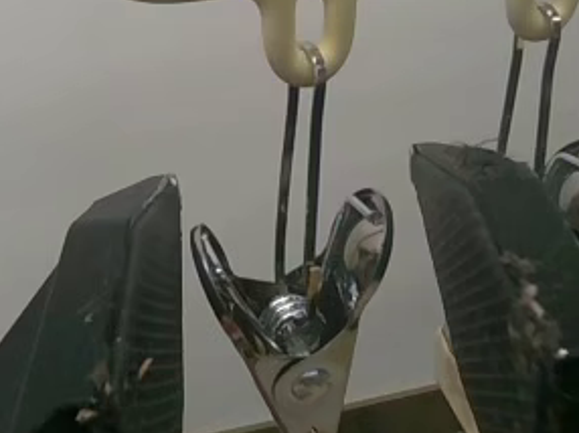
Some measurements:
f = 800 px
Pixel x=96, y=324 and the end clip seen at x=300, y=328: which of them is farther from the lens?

The end clip seen at x=300, y=328.

